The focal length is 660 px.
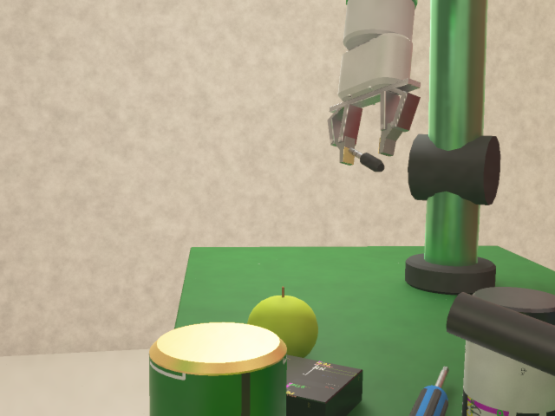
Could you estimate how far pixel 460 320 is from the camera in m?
0.32

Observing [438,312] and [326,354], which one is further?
[438,312]

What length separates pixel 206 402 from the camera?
0.33 metres

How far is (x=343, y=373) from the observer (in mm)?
534

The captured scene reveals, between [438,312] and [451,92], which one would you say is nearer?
[438,312]

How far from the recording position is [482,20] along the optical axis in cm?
86.0

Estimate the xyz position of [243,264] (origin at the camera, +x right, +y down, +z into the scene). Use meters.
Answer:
(-0.055, 0.091, 1.064)

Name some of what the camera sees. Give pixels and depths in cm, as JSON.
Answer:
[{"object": "plug", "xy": [368, 160], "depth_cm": 64.1}]

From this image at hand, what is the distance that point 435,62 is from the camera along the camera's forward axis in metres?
0.88

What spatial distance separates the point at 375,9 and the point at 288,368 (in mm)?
355

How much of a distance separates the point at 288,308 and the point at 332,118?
0.22m

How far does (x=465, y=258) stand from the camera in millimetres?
908

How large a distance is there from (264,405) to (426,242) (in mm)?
643

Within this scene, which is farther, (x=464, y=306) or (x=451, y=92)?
(x=451, y=92)

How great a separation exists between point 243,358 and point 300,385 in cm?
18.9

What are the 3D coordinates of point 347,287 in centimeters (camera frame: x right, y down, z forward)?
(9.8, 11.2, 92.6)

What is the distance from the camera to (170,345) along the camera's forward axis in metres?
0.35

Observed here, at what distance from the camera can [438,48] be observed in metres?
0.87
